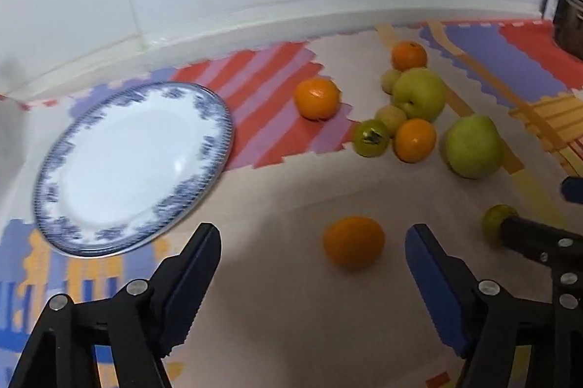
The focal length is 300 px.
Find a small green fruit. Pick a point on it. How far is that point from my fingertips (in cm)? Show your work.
Where the fingertips would meet: at (312, 227), depth ≈ 13.1 cm
Small green fruit: at (371, 135), depth ≈ 22.1 cm
Forward = object depth - fingertip depth = 22.1 - 13.1 = 9.0 cm
Right of the fingertips ≈ 4.4 cm
Down from the fingertips ≈ -4.5 cm
Distance = √(forward² + right² + down²) = √(9.0² + 4.4² + (-4.5)²) = 11.0 cm
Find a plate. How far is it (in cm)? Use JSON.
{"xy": [129, 168], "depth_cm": 23.1}
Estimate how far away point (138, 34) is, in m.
0.313
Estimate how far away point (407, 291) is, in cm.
15.8
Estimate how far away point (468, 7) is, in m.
0.401
